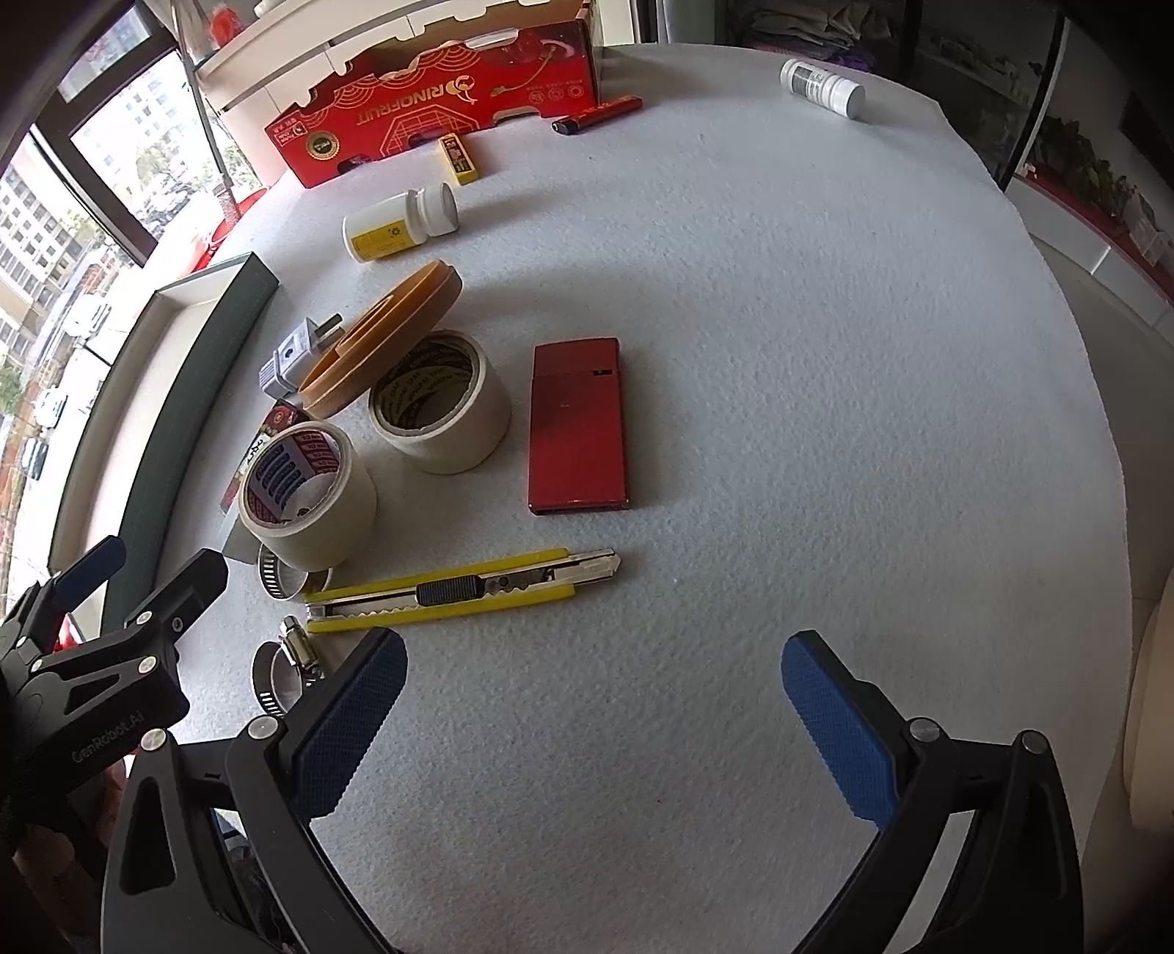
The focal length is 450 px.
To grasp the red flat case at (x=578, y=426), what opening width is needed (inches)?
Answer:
about 1.3 inches
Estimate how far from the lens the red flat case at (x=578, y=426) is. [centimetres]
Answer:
about 15.7 centimetres
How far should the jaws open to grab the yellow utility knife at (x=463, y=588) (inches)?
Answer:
about 0.6 inches
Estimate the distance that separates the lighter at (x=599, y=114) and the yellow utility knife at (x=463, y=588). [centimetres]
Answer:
about 33.1 centimetres
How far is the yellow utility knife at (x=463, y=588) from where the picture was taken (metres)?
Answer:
about 0.146 metres
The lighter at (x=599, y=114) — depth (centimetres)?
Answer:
about 24.2 centimetres
